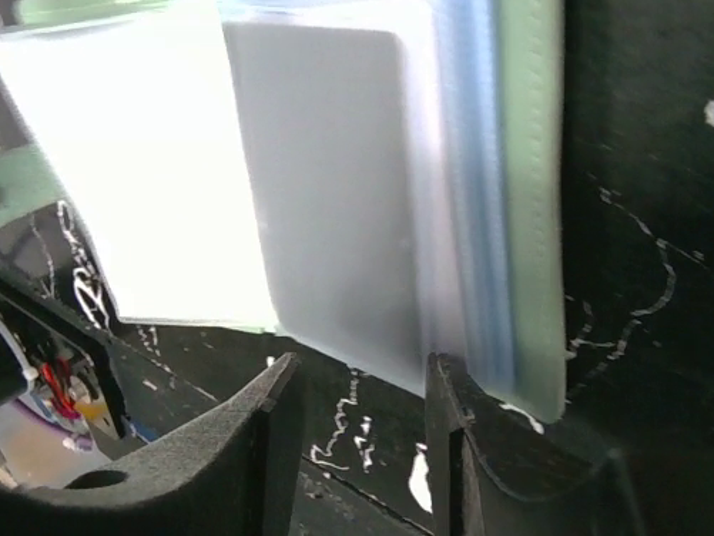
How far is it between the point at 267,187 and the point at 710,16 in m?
0.103

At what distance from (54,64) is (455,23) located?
10.5 centimetres

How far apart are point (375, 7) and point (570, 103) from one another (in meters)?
0.041

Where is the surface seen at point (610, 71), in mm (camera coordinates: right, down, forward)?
(45, -34, 107)

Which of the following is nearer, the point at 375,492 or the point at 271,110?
the point at 271,110

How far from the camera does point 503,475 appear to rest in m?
0.071

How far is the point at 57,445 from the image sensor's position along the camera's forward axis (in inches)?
19.45

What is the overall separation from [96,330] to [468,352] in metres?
0.251

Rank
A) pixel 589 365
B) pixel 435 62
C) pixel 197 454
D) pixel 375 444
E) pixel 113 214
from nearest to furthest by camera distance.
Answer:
1. pixel 197 454
2. pixel 435 62
3. pixel 589 365
4. pixel 113 214
5. pixel 375 444

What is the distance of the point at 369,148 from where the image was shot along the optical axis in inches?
5.21

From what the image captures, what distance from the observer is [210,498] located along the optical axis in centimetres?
7.3

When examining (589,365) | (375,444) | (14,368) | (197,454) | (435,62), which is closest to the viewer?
(197,454)

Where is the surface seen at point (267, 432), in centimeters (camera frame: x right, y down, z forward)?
(-1.5, 2.8, 10.4)

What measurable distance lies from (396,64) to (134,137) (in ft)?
0.266

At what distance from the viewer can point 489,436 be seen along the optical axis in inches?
3.46

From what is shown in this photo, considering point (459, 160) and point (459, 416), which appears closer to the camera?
point (459, 416)

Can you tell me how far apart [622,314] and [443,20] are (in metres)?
0.068

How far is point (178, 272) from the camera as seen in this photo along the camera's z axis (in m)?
0.191

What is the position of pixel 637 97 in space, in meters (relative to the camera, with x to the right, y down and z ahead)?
(0.049, -0.030, 0.106)

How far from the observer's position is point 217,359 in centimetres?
25.4

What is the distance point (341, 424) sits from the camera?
21.4 centimetres

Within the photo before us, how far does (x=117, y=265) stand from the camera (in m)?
0.197

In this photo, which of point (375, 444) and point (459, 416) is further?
point (375, 444)
